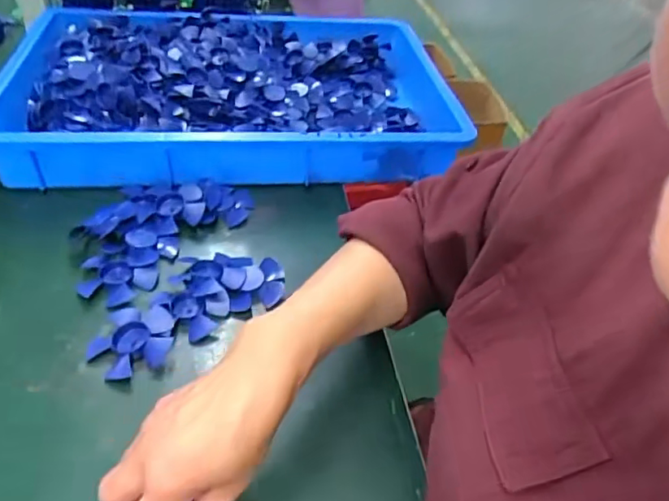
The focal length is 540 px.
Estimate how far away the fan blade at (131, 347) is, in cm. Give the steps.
Opposite edges: (89, 345), (173, 345)
Actual size: about 7.2 cm
Size in the image = 173 - 89 = 84 px
Distance from the camera = focal length * actual size / size in the image = 540 * 7.2 / 84 = 46.3 cm
